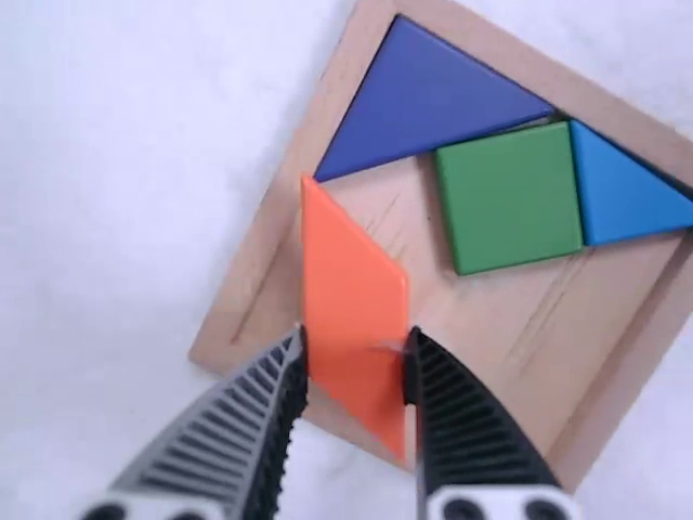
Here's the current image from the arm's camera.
distance camera the dark blue large triangle at 423,99
Measure in centimeters. Format: JSON
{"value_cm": 13.4}

How much distance separates the camera from the orange parallelogram at 353,302? Measure in centimeters. Format: JSON
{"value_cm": 11.8}

Give the depth of the square wooden tray at 248,271 relative to the camera. Measure in centimeters. Format: JSON
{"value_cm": 14.5}

